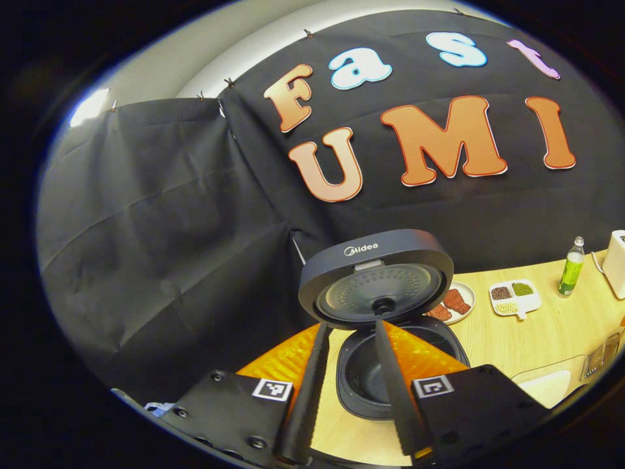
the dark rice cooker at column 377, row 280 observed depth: 28.6 cm.
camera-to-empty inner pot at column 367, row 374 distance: 33.6 cm.
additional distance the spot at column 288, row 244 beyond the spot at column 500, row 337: 79.2 cm.
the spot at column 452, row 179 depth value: 52.6 cm.
